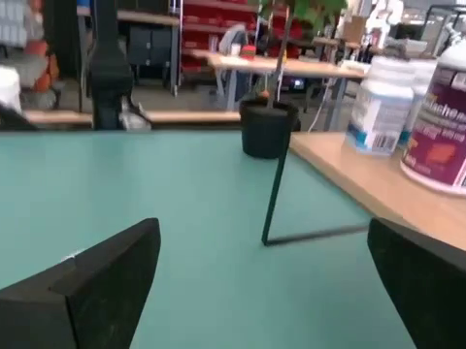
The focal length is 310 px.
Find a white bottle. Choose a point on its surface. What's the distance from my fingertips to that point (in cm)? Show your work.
Where the fingertips would meet: pixel (263, 229), depth: about 10.9 cm
White bottle: pixel (382, 106), depth: about 26.6 cm
Forward = object depth - fingertip depth = 26.6 - 10.9 = 15.7 cm
Right of the fingertips: about 11.7 cm
Down from the fingertips: about -7.8 cm
Straight-line distance = sqrt(forward^2 + right^2 + down^2) = sqrt(15.7^2 + 11.7^2 + (-7.8)^2) = 21.1 cm
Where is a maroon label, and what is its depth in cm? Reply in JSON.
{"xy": [459, 97], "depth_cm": 21.8}
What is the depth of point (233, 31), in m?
3.112
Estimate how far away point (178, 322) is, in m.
0.273
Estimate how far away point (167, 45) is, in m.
3.668
